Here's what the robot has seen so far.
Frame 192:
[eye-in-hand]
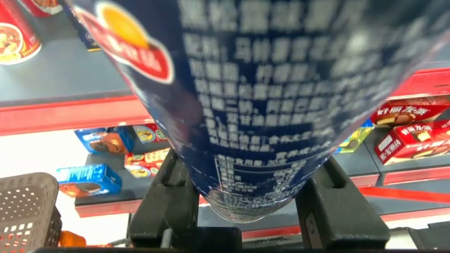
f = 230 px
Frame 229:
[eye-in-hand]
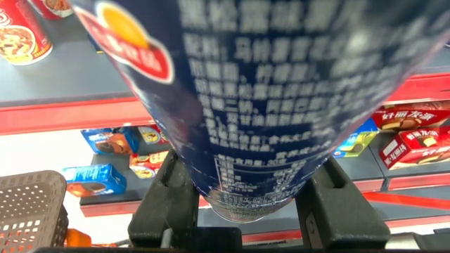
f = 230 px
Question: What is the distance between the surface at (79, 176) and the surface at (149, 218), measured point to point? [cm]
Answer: 60.5 cm

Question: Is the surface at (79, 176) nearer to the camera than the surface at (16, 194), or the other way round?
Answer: the surface at (16, 194)

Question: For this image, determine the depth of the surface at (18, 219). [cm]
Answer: 33.6 cm

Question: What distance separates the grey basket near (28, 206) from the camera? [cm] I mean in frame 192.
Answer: 31.4 cm

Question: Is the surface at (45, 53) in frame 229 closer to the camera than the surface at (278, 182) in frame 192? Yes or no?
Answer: no

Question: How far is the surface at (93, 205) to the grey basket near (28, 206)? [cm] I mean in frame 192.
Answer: 32.1 cm

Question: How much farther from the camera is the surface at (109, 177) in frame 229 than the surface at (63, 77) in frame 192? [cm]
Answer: 25.6 cm

